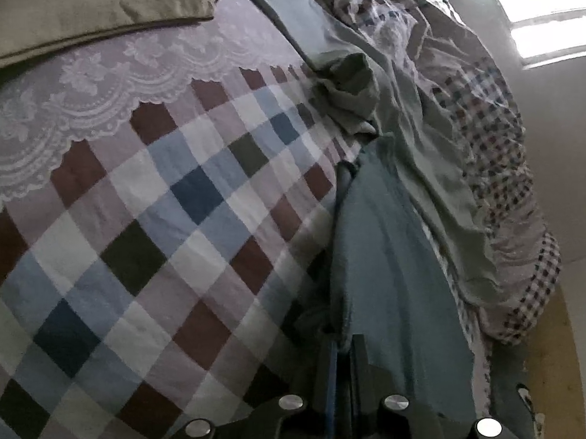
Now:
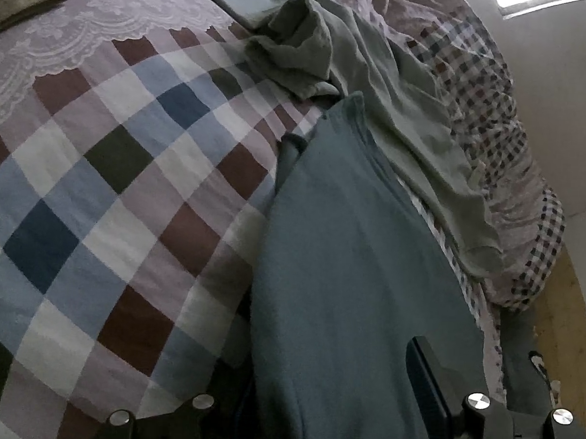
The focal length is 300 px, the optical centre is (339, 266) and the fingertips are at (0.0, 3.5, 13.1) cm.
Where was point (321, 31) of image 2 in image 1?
[373, 85]
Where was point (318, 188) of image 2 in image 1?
[364, 204]
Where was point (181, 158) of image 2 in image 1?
[284, 164]
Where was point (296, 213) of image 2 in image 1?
[352, 221]
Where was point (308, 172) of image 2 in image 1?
[358, 191]
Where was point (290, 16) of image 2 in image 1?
[348, 66]
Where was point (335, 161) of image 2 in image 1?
[373, 186]
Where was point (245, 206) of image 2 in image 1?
[318, 205]
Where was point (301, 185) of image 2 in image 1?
[354, 200]
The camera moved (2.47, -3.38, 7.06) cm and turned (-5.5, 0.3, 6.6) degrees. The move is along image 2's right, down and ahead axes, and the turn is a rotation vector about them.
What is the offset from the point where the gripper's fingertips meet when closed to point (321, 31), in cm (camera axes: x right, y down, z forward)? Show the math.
Match in image 1: (373, 85)
Lens distortion: too large to triangulate
Depth ≈ 17.5 cm
Right of the camera ≈ -1.3 cm
Down from the camera ≈ -18.0 cm
From the fingertips = (right, down, depth) - fingertips = (-1.3, -18.0, 17.5) - (0.0, 3.5, 13.1) = (-1.3, -21.5, 4.4) cm
Would closing now pinch that exact spot? no
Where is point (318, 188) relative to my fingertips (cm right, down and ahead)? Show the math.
Match in image 1: (364, 204)
Lens distortion: small
Corrected for the turn = (364, 204) rotated by (5.5, -0.3, -6.6) degrees = (354, 171)
Disparity in x = 354 - 318 = 36 px
Pixels from centre = 354 - 339 = 15 px
Depth = (focal length × move right - pixels from centre × move ahead) / disparity = (300 × 2.47 - 15 × 7.06) / 36 = (741 - 105.9) / 36 = 635.1 / 36 = 17.6 cm
Right of the camera = (x - centre x) × depth / focal length = (318 - 339) × 17.6 / 300 = -1.2 cm
Down from the camera = (y - centre y) × depth / focal length = (188 - 266) × 17.6 / 300 = -4.6 cm
From the fingertips = (right, down, depth) - fingertips = (-1.2, -4.6, 17.6) - (0.0, 3.5, 13.1) = (-1.2, -8.1, 4.5) cm
Would closing now pinch that exact spot? no
